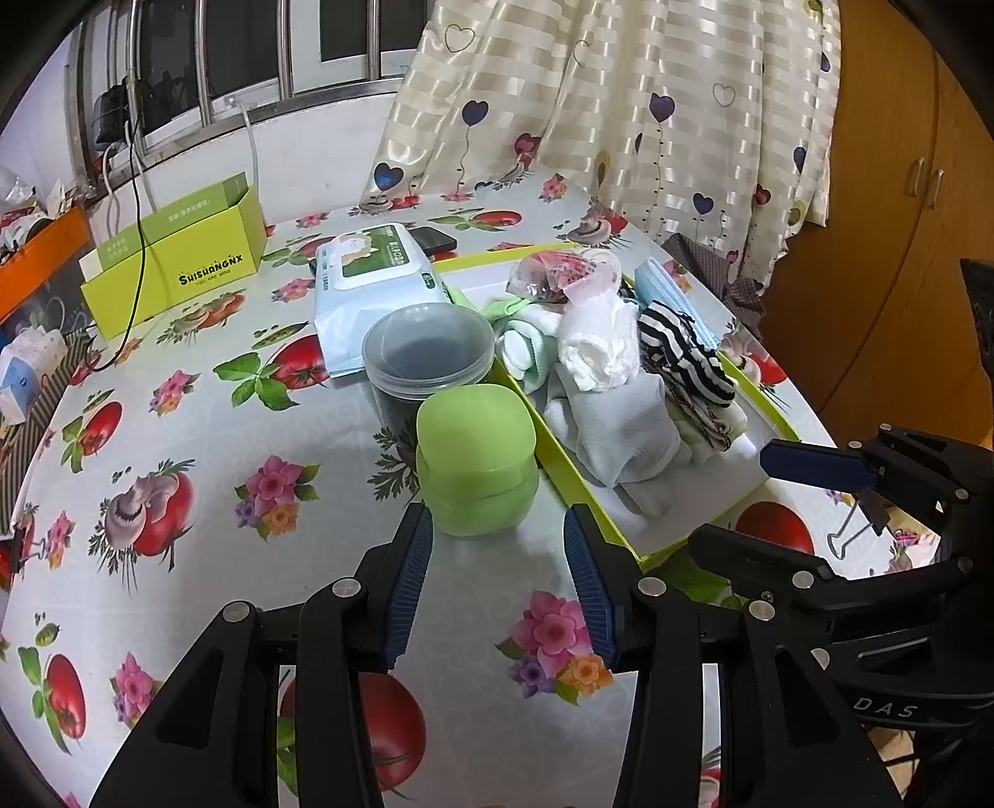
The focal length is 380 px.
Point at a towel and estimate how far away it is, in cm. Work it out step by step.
Location: (622, 433)
Endpoints: (605, 485), (616, 387)
Apparent span = √((616 − 605)² + (485 − 387)²) = 99 px
Real span ≈ 4.9 cm
Distance from the camera = focal length × real span ÷ apparent span = 380 × 4.9 ÷ 99 = 18.8 cm
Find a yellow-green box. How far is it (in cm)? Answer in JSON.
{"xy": [215, 250], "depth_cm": 34.0}
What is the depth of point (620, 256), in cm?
39.0
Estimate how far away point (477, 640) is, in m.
0.150
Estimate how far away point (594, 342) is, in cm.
17.0
